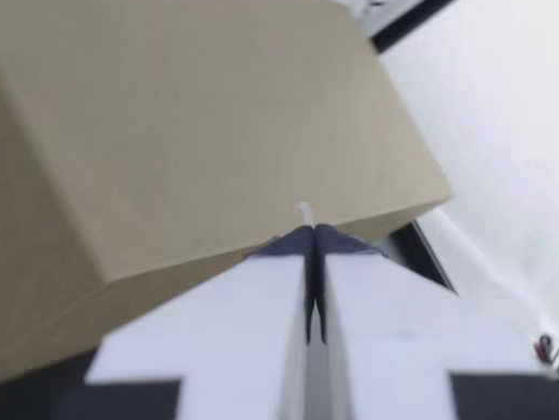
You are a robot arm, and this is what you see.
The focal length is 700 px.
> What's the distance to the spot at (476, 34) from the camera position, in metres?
0.738 m, roughly.
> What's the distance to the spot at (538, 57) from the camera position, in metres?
0.739 m, roughly.
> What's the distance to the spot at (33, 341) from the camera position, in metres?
0.246 m, roughly.
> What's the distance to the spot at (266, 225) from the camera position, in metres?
0.301 m, roughly.
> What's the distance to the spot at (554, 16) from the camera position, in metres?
0.714 m, roughly.
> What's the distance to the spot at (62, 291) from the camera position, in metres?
0.221 m, roughly.
